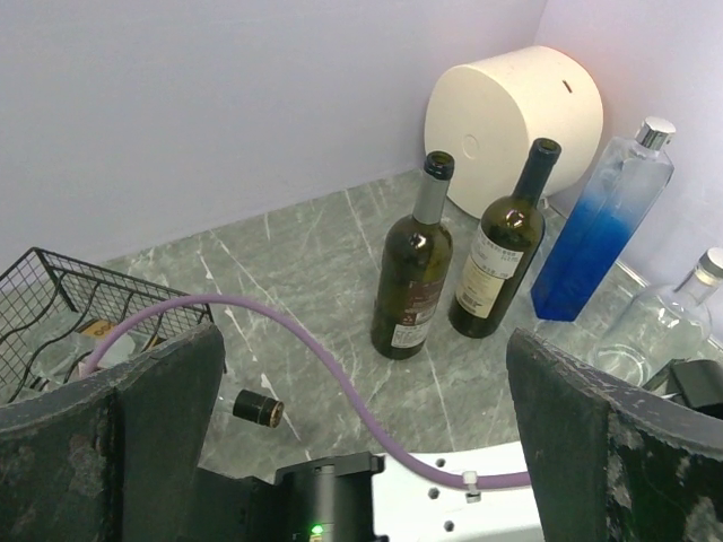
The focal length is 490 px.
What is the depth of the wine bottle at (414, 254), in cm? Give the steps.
True span ≈ 7.2 cm
Endpoints: (383, 248), (450, 261)
Apparent span = √((450 - 383)² + (261 - 248)²) = 68 px
Depth = focal length · true span / apparent span = 490 · 7.2 / 68 = 51.9 cm
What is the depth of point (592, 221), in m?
0.597
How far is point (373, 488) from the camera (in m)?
0.283
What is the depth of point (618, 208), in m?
0.562
